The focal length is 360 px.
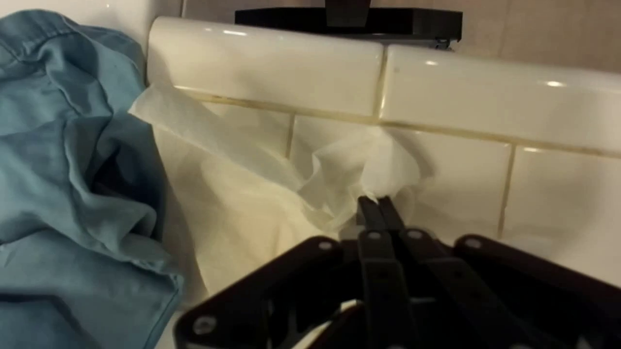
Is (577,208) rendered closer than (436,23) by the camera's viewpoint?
Yes

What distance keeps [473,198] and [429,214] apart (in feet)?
0.073

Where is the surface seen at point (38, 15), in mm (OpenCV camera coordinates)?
(-128, -76, 167)

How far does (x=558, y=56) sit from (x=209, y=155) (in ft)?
4.198

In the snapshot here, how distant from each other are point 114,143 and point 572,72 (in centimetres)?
22.0

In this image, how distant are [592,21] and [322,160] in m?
1.327

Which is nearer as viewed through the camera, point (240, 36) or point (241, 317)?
point (241, 317)

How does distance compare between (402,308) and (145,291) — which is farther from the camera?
(145,291)

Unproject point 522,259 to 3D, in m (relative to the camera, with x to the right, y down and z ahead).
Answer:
(0.066, 0.026, 0.112)

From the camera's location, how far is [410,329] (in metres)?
0.075

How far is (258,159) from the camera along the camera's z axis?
171 mm

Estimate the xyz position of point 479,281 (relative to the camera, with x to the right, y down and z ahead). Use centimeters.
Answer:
(4.4, 2.8, 9.5)

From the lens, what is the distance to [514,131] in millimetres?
173

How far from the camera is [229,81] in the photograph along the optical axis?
0.183 metres

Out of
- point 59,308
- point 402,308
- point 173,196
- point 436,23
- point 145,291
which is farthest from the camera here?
point 436,23

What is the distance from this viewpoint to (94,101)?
183 millimetres

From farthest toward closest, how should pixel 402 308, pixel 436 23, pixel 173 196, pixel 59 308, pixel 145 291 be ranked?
pixel 436 23, pixel 173 196, pixel 145 291, pixel 59 308, pixel 402 308

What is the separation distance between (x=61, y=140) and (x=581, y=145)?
233 millimetres

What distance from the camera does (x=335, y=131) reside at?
0.590 ft

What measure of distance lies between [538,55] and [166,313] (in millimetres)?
1289

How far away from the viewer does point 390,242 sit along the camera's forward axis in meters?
0.123

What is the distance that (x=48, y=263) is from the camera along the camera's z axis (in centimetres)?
14.9

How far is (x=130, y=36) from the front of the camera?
0.186 metres
